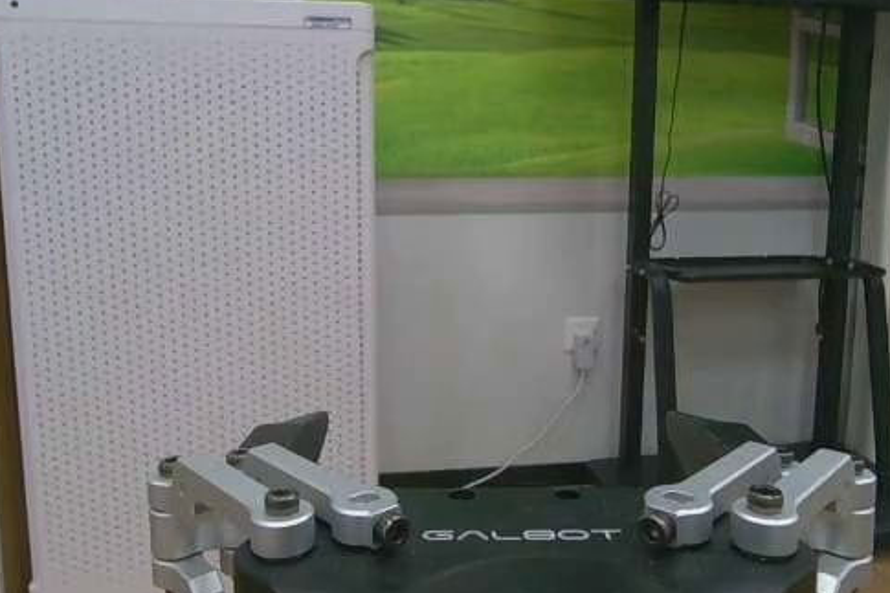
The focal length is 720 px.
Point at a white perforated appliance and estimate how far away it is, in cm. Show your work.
Location: (186, 307)
Endpoints: (12, 313), (374, 309)
Size in the image = √((374 − 12)² + (313 − 309)²) = 362 px
True size ≈ 55.5 cm
Depth = focal length × true size ÷ size in the image = 720 × 55.5 ÷ 362 = 110.4 cm
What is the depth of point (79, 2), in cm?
103.9
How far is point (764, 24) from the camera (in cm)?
174.5
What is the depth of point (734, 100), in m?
1.763
